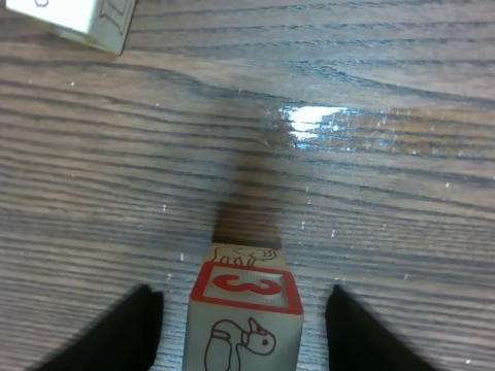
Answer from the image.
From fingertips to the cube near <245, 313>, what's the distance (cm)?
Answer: 1.1 centimetres
